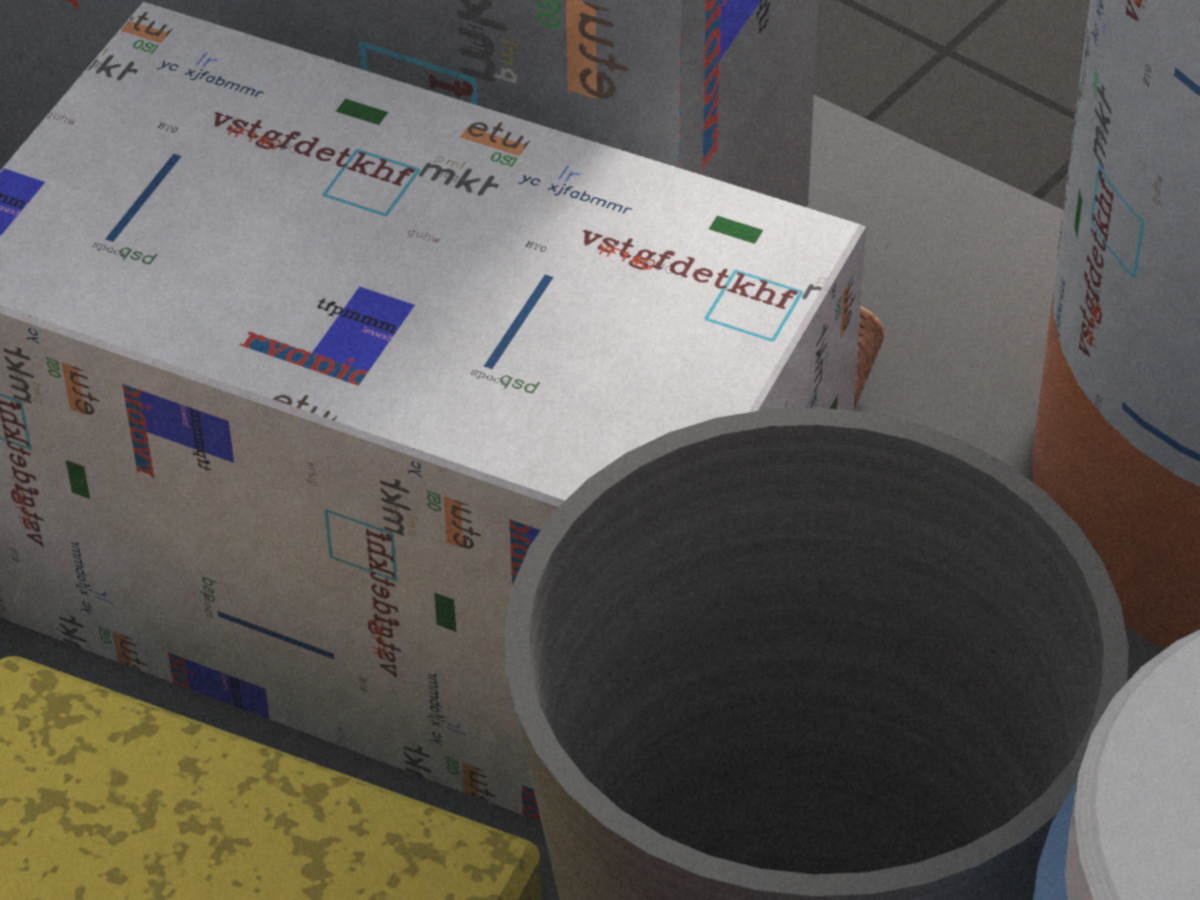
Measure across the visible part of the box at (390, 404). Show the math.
Actual span: about 10.2 cm
Opposite edges: (291, 727), (483, 107)
Span in the image = sqrt((483 - 291)^2 + (727 - 107)^2) = 649 px
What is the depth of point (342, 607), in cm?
49.4
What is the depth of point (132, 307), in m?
0.479
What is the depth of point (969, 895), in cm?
39.1
